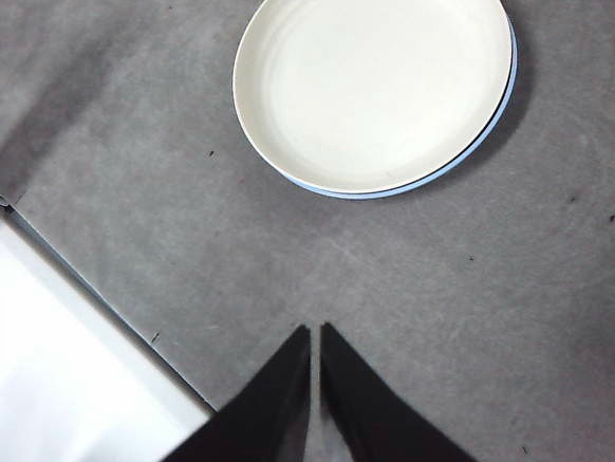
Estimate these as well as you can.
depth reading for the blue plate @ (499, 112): 31.5 cm
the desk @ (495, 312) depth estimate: 29.6 cm
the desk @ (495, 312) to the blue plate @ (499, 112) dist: 13.1 cm
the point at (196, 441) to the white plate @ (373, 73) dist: 33.9 cm
